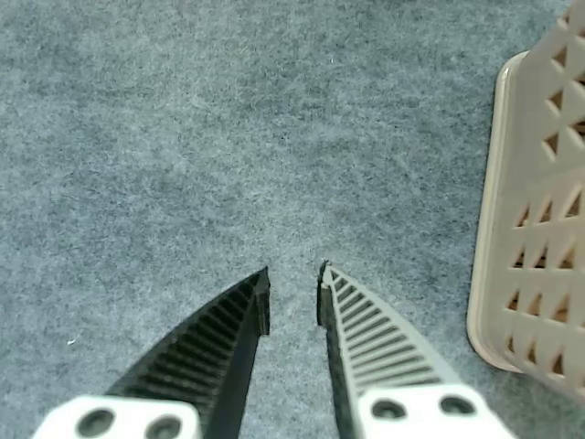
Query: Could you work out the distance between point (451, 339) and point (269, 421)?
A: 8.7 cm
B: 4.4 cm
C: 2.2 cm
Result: A
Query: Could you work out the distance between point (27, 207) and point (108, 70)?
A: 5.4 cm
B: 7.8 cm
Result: B
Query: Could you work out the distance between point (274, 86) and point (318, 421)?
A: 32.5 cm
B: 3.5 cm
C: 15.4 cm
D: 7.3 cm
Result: C
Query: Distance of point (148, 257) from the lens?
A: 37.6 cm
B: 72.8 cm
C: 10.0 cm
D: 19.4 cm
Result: D
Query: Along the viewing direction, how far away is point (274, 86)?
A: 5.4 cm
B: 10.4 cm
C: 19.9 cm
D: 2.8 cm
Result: C
